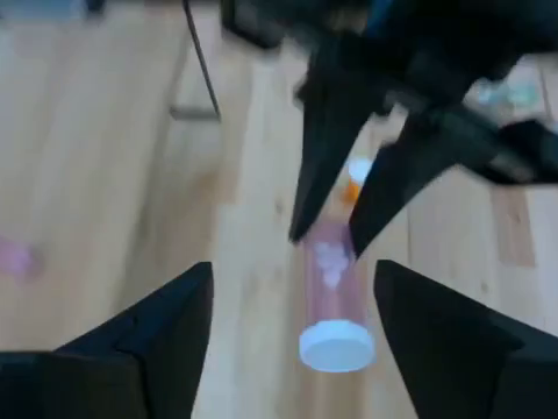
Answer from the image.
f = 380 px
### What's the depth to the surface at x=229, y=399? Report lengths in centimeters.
36.9

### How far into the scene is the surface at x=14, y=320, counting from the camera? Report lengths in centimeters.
25.5

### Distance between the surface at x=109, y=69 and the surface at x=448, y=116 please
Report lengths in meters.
0.295

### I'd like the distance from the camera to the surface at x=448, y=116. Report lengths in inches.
6.7

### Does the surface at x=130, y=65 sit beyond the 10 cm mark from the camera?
Yes.

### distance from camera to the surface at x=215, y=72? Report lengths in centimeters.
51.7

